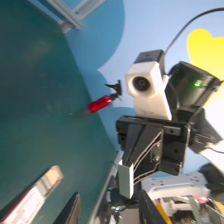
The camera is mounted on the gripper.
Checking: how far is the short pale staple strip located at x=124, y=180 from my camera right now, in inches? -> roughly 5 inches
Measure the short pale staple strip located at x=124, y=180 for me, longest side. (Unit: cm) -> roughly 3 centimetres
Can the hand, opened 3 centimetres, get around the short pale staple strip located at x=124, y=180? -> yes
